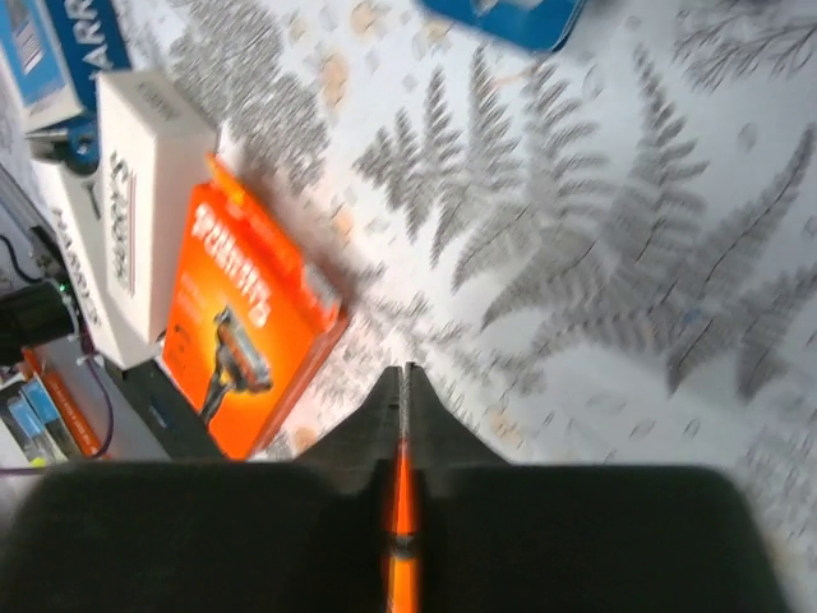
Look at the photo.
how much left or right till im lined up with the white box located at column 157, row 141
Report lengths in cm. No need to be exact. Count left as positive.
+12
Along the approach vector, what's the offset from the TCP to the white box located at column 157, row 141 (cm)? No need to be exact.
13
